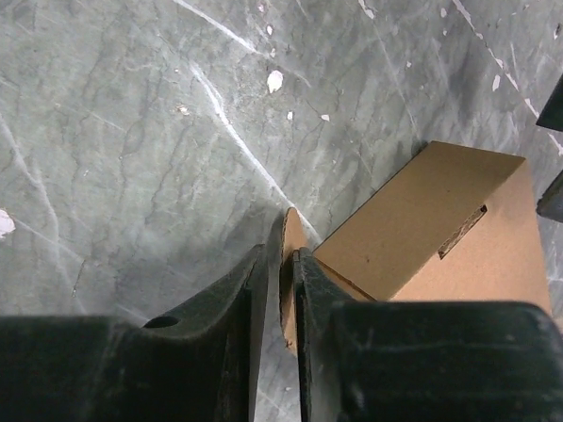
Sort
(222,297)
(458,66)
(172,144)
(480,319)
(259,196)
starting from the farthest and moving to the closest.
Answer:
(458,66) → (259,196) → (172,144) → (222,297) → (480,319)

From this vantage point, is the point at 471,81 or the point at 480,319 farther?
the point at 471,81

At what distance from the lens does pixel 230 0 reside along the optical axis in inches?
5.10

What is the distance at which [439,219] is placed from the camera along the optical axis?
15.1cm

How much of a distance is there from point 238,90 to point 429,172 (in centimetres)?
9.9

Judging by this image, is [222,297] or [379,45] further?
[379,45]

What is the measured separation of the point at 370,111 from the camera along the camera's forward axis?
172 mm

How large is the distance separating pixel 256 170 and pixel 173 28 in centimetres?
5.9

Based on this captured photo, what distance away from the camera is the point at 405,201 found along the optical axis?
6.71 inches

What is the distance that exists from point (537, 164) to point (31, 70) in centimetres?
29.1

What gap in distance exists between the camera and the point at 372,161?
18.1cm

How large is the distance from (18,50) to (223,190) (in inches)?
3.04

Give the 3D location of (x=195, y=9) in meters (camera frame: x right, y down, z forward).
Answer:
(-0.029, -0.068, 0.126)

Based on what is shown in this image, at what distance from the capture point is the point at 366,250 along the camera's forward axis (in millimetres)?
160

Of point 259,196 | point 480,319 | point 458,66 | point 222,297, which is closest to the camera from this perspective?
point 480,319

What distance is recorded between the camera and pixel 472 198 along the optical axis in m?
0.151

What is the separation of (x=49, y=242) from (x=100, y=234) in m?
0.016

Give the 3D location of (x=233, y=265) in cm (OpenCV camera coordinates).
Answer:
(-2.1, 2.4, 16.2)

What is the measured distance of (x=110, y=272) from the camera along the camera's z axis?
139 mm

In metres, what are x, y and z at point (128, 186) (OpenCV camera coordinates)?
(-0.054, -0.009, 0.133)

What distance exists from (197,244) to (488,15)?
188 millimetres

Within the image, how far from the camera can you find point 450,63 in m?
0.186

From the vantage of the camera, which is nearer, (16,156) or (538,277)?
(16,156)
